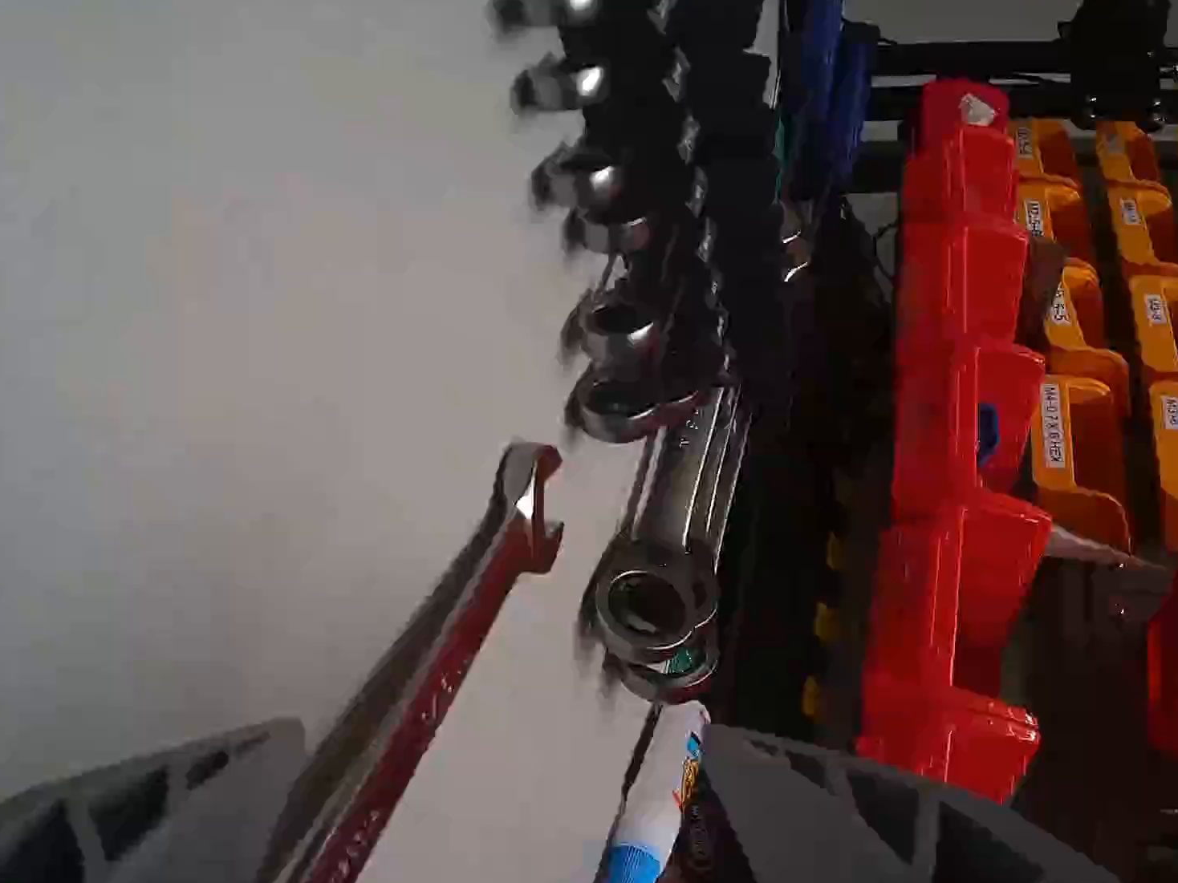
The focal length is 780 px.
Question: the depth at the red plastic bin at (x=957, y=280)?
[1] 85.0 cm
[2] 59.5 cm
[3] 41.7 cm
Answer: [3] 41.7 cm

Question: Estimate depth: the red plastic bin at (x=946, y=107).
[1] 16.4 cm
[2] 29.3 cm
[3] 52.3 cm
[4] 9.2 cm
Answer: [3] 52.3 cm

